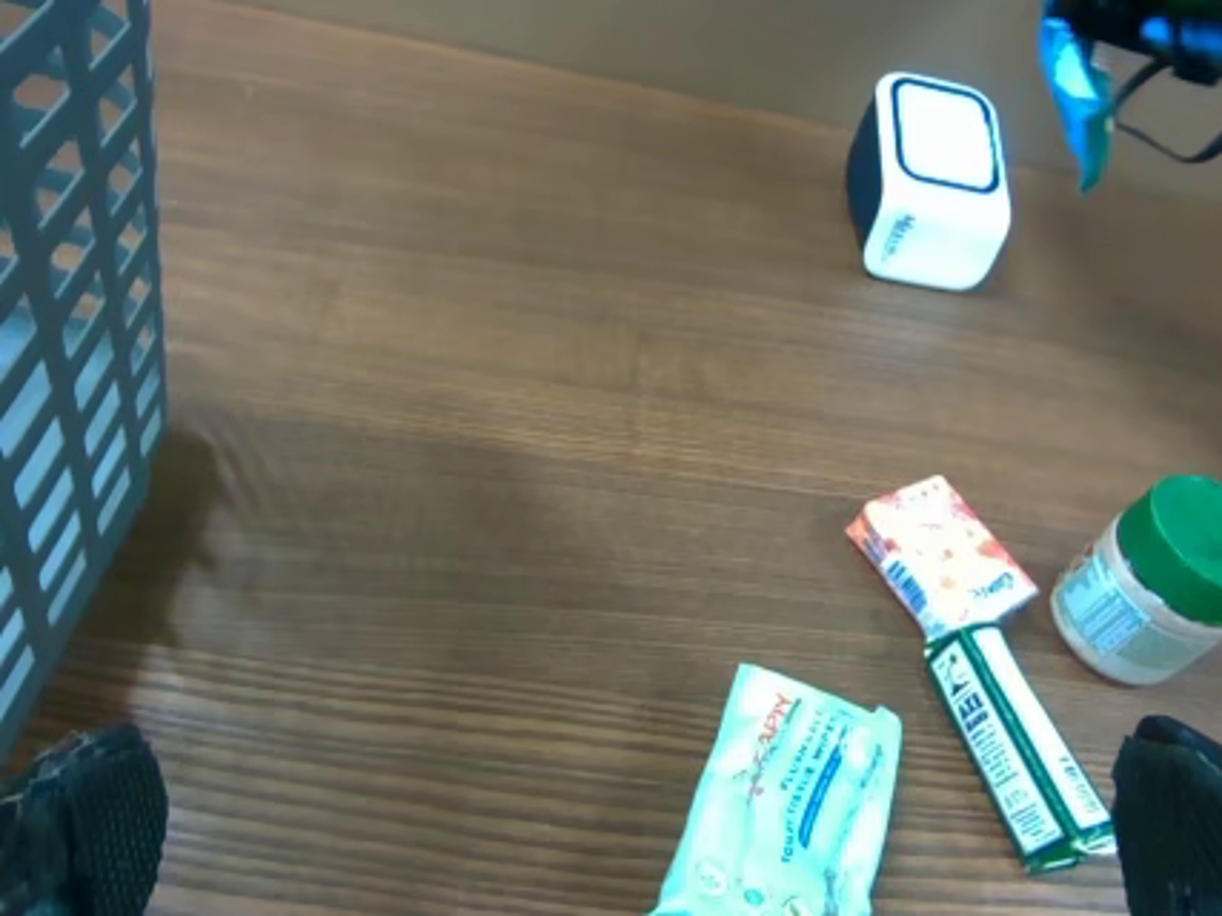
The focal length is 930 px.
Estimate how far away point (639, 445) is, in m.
0.469
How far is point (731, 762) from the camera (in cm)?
33.5
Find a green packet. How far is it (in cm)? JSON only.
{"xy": [1051, 808], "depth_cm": 35.5}
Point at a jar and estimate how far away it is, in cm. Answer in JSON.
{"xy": [1186, 568], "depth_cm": 37.5}
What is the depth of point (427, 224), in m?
0.547
